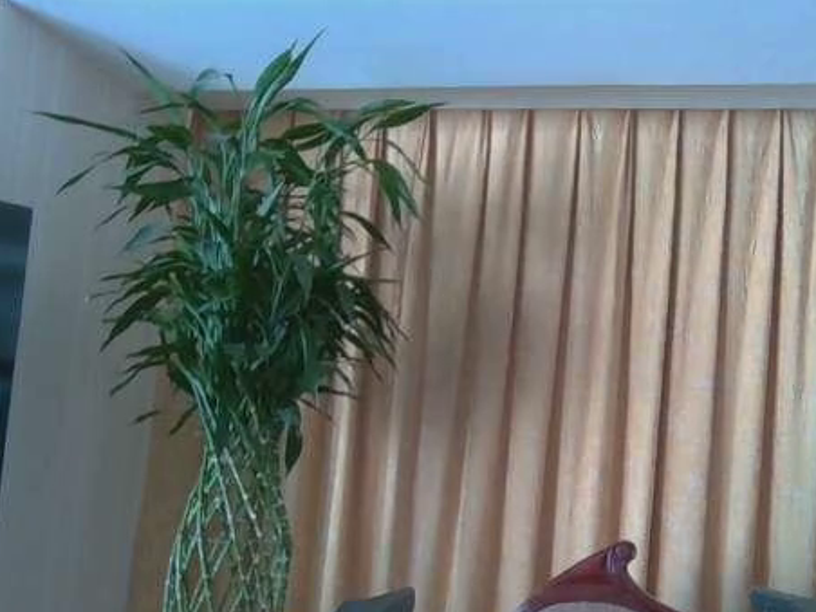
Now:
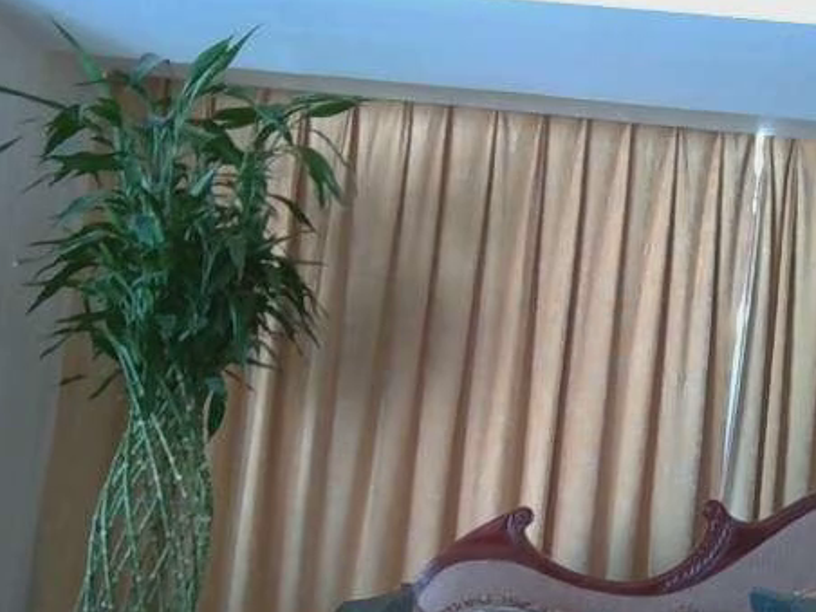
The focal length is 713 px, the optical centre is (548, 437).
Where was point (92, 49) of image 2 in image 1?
[174, 86]
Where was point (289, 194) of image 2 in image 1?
[367, 213]
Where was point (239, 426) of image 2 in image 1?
[323, 459]
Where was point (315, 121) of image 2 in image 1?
[391, 133]
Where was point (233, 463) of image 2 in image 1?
[318, 497]
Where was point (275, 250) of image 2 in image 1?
[347, 269]
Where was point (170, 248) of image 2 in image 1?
[238, 273]
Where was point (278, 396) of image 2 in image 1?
[361, 426]
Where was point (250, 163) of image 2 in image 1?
[319, 179]
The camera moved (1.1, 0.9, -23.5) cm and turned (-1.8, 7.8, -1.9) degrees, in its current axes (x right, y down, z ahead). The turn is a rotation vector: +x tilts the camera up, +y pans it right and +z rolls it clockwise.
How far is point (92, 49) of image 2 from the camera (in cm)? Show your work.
Match in image 1: (174, 86)
Lens distortion: small
Without the rotation = (174, 86) rotated by (1.8, -7.8, 1.9) degrees = (46, 10)
Disparity in x = 46 - 92 = -46 px
Pixels from centre = 46 - 548 = -502 px
Depth = (focal length * move right - pixels from centre * move ahead) / disparity = (713 * 1.1 - (-502) * (-23.5)) / (-46) = (784.3 - 11797) / (-46) = -11012.7 / (-46) = 239.4 cm
